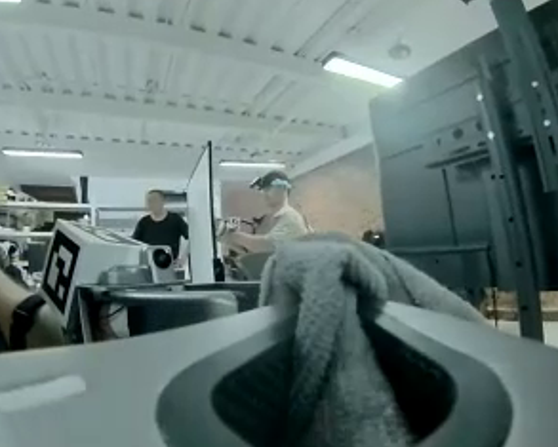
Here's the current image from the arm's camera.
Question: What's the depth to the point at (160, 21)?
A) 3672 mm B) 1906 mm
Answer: B

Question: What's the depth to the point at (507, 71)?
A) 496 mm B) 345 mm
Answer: A

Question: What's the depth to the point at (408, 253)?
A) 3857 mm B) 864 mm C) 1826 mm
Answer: B

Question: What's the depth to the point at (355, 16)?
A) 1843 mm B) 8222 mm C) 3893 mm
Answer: A

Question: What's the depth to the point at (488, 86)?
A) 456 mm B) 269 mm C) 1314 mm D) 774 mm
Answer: A

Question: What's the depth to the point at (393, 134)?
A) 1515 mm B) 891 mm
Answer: B

